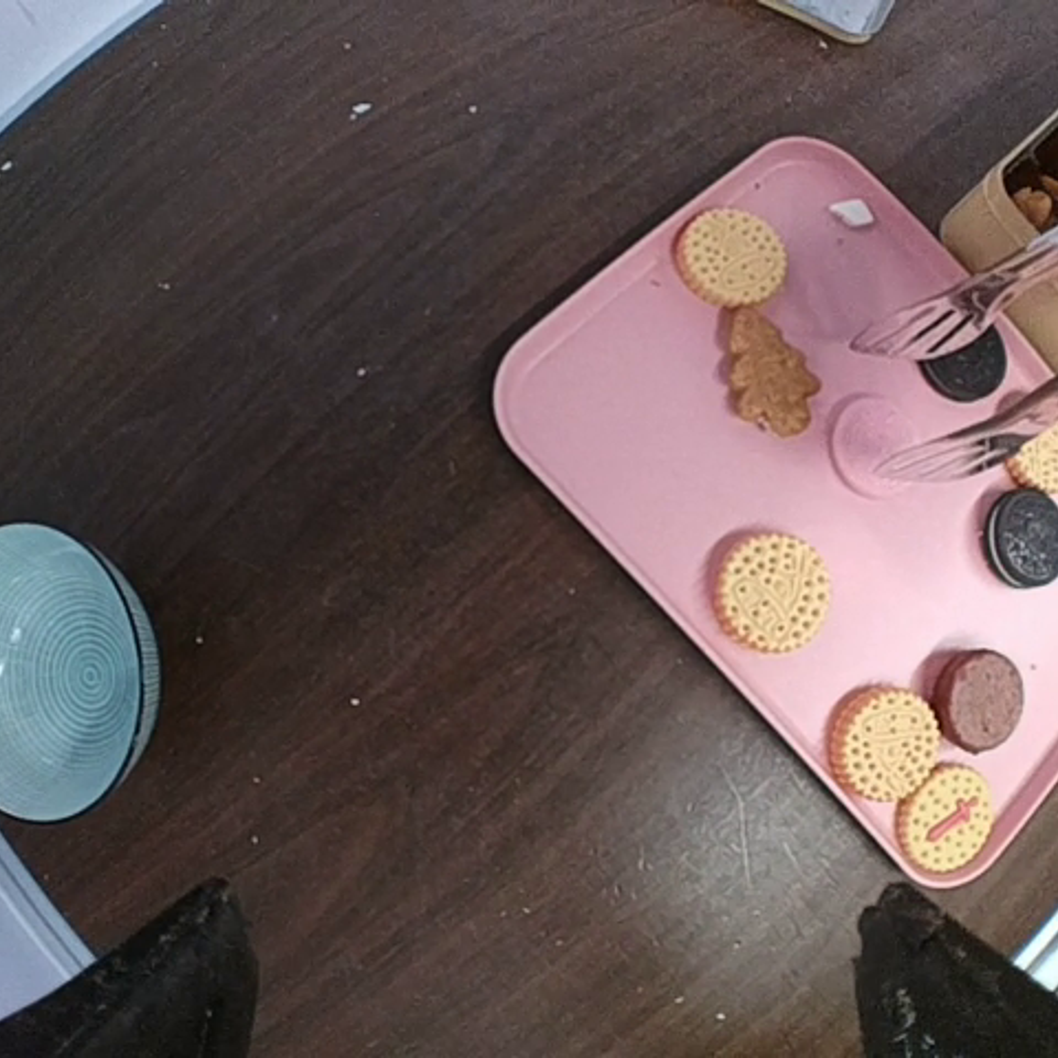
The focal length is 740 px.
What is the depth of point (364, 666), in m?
0.285
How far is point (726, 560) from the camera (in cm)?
28.3
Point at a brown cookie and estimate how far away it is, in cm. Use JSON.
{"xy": [977, 699], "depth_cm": 27.2}
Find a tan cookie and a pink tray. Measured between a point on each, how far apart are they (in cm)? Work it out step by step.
Tan cookie: at (772, 589), depth ~ 28.1 cm
Pink tray: at (609, 395), depth ~ 29.5 cm
Difference in the image plane ~ 10.0 cm
Depth difference = 29.5 - 28.1 = 1.4 cm
Straight-line distance = sqrt(difference in the image plane**2 + depth difference**2) = sqrt(10.0**2 + 1.4**2) = 10.1 cm
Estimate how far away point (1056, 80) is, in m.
0.334
